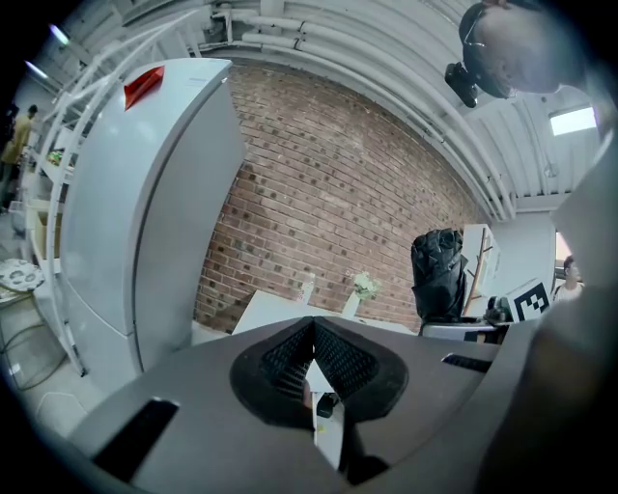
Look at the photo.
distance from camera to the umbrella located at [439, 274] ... 16.0 centimeters
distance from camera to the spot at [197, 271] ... 65.7 centimeters
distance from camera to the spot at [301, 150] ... 83.0 centimeters
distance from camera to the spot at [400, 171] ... 99.3 centimeters
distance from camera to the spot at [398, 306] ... 106.6 centimeters
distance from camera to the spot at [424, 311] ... 17.6 centimeters
